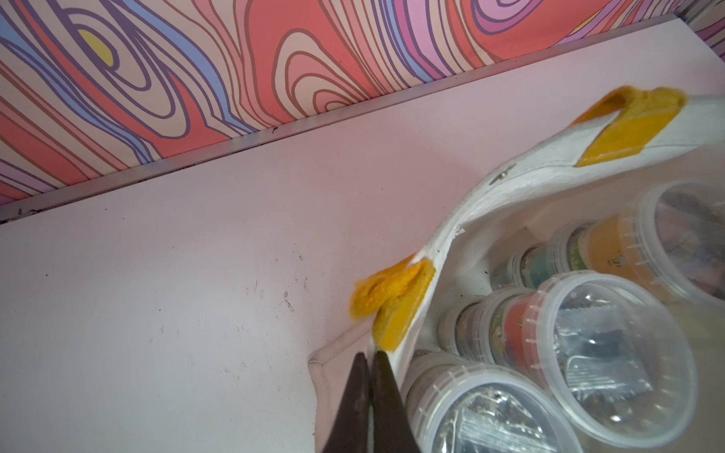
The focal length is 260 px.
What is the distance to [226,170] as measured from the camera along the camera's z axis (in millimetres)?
357

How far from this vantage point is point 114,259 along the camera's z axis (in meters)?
0.315

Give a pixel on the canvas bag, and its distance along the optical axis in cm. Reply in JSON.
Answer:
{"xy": [495, 189], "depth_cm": 12.1}

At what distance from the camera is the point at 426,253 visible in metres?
0.103

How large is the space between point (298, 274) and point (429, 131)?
26.5cm

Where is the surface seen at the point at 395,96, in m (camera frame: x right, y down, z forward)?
(0.053, -0.196, 0.413)

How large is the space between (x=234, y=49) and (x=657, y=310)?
15.90 inches

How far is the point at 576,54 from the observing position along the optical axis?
1.438ft

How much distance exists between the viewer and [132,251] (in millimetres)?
319

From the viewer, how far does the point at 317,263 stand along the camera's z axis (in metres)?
0.317

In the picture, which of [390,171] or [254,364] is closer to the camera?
[254,364]

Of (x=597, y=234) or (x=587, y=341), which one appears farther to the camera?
(x=597, y=234)

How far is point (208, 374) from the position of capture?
0.278 m

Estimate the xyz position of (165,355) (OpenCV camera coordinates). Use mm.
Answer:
(-214, 131, 283)

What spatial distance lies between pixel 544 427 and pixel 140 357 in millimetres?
365

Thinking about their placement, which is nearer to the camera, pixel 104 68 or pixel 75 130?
pixel 104 68

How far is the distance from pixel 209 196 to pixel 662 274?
1.384ft

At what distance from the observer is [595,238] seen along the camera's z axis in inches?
6.81
